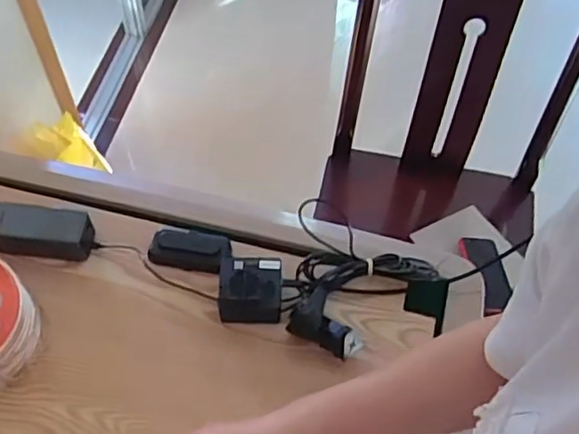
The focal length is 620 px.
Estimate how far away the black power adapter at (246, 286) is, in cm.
78.3
